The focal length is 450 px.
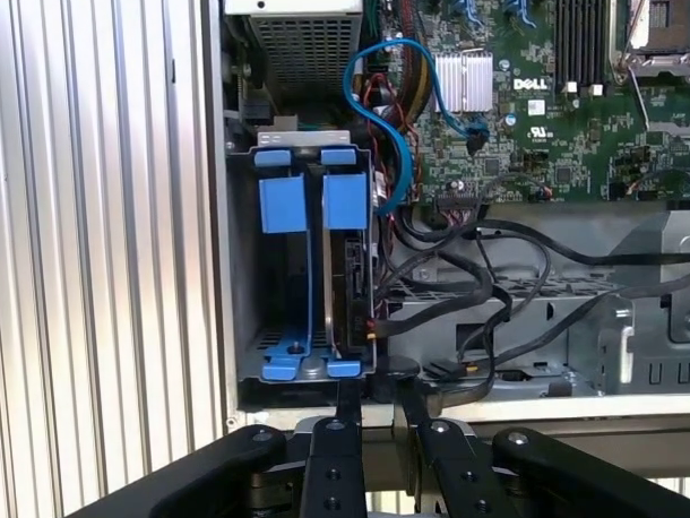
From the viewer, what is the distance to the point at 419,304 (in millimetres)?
281

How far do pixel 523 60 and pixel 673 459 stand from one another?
28.5cm

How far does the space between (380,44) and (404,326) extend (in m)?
0.15

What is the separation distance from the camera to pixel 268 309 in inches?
12.98

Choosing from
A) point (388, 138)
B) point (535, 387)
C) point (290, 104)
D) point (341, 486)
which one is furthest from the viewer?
point (290, 104)

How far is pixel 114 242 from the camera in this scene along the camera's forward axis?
0.36 meters

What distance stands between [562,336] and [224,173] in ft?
0.74

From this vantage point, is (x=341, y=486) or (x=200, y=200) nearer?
(x=341, y=486)

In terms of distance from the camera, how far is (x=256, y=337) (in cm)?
28.5

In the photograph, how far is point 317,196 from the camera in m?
0.23

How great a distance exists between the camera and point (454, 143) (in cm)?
35.1

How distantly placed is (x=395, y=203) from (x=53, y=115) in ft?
0.95

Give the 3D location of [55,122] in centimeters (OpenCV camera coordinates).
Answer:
(-23.2, -10.9, 35.3)

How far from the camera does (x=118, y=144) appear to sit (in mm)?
357

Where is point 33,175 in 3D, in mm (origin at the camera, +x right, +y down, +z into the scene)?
(-252, -67, 356)

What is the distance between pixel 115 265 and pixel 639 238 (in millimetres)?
393

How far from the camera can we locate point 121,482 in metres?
0.37

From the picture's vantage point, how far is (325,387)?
22.2 cm

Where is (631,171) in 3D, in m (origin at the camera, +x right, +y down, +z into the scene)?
(0.232, -0.071, 0.361)

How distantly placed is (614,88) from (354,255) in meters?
0.28

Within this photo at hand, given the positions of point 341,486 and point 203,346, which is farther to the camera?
point 203,346

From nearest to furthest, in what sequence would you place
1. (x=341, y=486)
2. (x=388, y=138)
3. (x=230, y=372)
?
1. (x=341, y=486)
2. (x=230, y=372)
3. (x=388, y=138)

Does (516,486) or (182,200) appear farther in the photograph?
(182,200)
